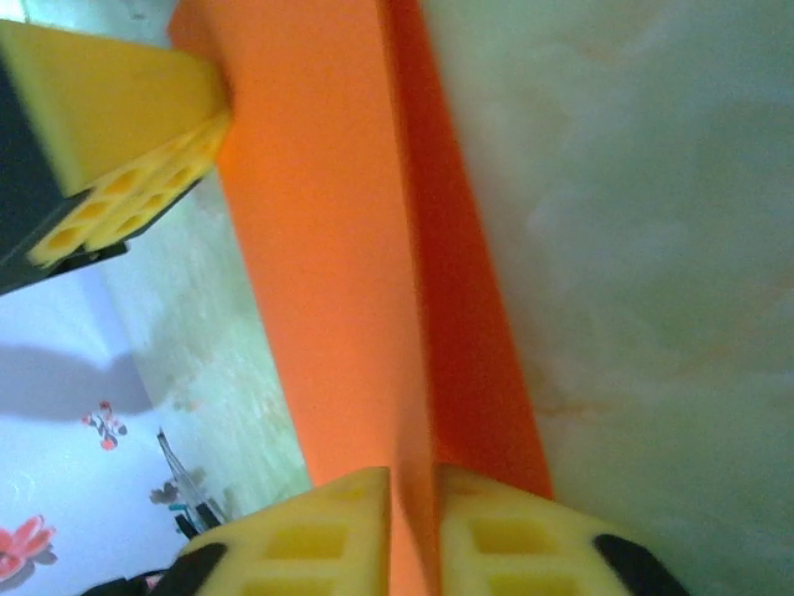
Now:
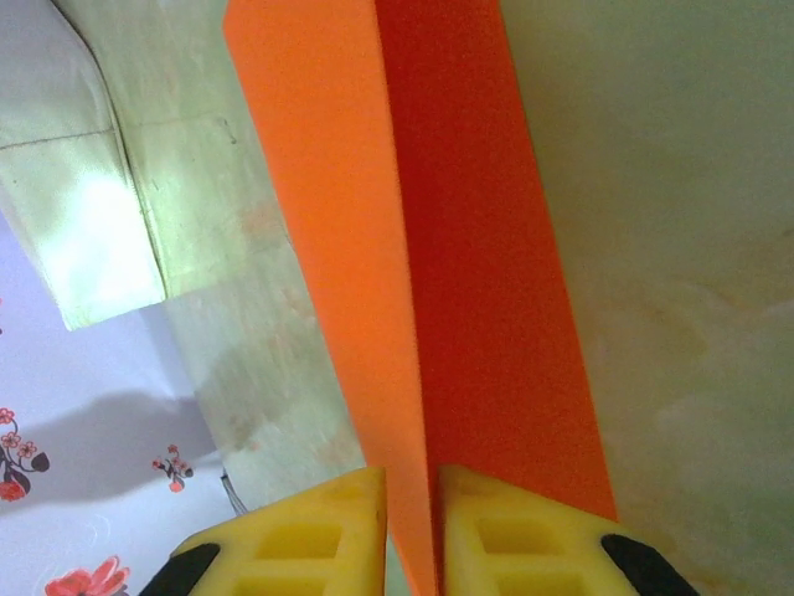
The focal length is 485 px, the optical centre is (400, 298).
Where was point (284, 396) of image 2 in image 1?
[202, 323]
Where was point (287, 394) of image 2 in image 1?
[204, 320]
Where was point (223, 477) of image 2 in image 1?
[160, 436]
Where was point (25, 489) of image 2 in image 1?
out of view
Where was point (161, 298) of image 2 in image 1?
hidden
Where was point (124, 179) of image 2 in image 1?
hidden
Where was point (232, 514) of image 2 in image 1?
[169, 474]
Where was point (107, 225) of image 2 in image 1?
hidden
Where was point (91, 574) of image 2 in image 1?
[12, 533]
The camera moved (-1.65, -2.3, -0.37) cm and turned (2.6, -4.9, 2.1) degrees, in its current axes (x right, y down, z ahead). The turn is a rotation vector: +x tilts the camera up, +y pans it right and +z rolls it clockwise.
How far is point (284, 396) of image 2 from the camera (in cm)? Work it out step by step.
In image 1: (202, 323)
Lens distortion: small
With the camera's turn undone = (202, 323) rotated by (-2.6, 4.9, -2.1) degrees = (250, 350)
Disparity in y = 350 − 396 = -46 px
Pixels from centre = 350 − 298 = 52 px
Depth = (focal length × move down − pixels from centre × move ahead) ÷ disparity = (485 × (-2.3) − 52 × (-0.37)) ÷ (-46) = (-1115.5 − (-19.24)) ÷ (-46) = -1096.26 ÷ (-46) = 23.8 cm
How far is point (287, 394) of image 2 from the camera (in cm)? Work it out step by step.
In image 1: (204, 320)
Lens distortion: small
With the camera's turn undone = (204, 320) rotated by (-2.6, 4.9, -2.1) degrees = (251, 347)
Disparity in y = 347 − 394 = -47 px
Pixels from centre = 347 − 298 = 49 px
Depth = (focal length × move down − pixels from centre × move ahead) ÷ disparity = (485 × (-2.3) − 49 × (-0.37)) ÷ (-47) = (-1115.5 − (-18.13)) ÷ (-47) = -1097.37 ÷ (-47) = 23.3 cm
